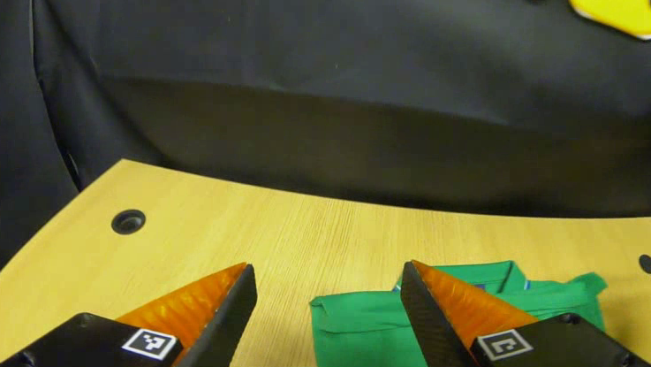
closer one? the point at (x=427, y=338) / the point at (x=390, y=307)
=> The point at (x=427, y=338)
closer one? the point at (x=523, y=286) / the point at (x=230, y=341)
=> The point at (x=230, y=341)
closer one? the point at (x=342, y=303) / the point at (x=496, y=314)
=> The point at (x=496, y=314)
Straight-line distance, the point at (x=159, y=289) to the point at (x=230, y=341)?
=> About 25.6 centimeters
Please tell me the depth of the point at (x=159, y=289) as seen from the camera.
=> About 27.6 centimeters
